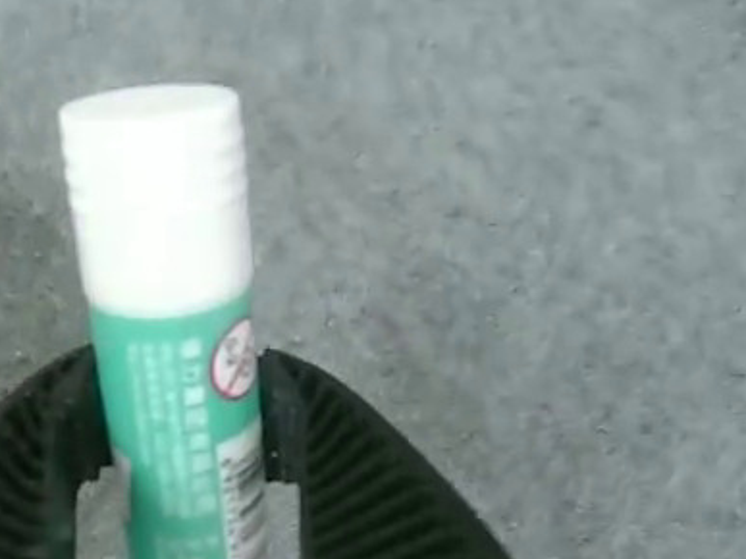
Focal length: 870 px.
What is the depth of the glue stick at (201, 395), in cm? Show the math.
Real span ≈ 2.2 cm
Edge pixels: (102, 408), (259, 389)
Span in pixels = √((259 − 102)² + (408 − 389)²) = 158 px
Distance from the camera = focal length × real span / span in pixels = 870 × 2.2 / 158 = 12.1 cm
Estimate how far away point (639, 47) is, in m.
0.290
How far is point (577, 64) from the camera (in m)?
0.284
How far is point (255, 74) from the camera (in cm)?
25.9
